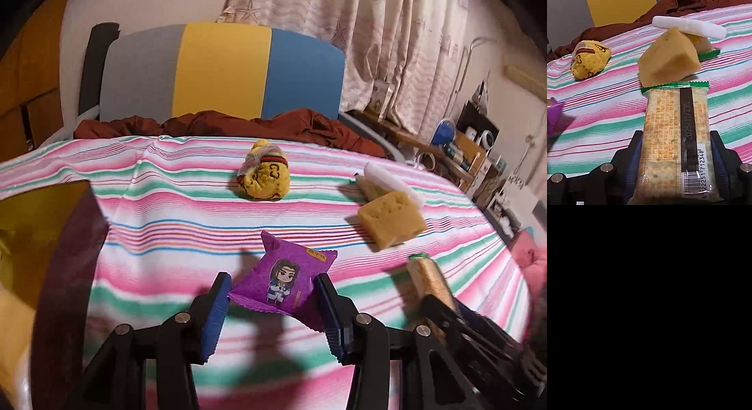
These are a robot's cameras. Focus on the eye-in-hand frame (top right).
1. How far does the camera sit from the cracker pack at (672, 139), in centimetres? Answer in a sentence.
The depth of the cracker pack at (672, 139) is 10.5 cm.
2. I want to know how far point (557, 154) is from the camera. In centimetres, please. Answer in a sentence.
The camera is separated from point (557, 154) by 17.2 cm.
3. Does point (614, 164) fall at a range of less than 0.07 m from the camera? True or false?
False.
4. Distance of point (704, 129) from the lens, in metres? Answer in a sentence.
Point (704, 129) is at a depth of 0.107 m.
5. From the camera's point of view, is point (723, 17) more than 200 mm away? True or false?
True.
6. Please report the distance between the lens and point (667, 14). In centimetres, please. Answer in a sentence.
Point (667, 14) lies at roughly 47.8 cm from the camera.
